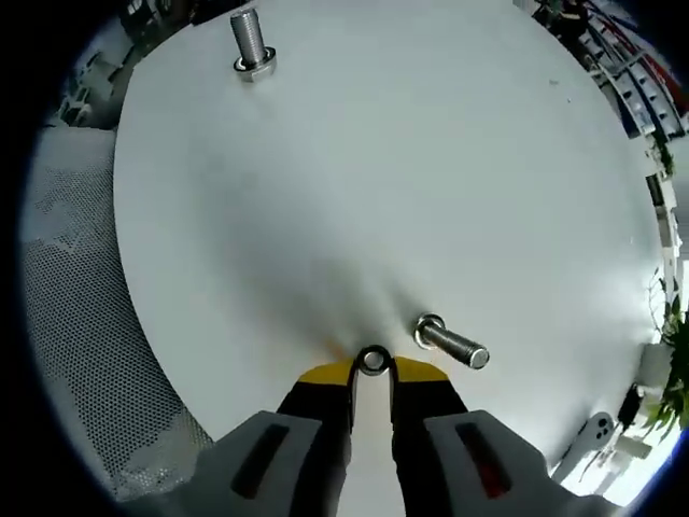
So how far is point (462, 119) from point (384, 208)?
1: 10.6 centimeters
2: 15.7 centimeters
1
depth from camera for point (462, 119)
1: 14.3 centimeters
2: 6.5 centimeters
1
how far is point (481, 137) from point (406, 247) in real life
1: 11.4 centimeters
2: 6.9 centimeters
1
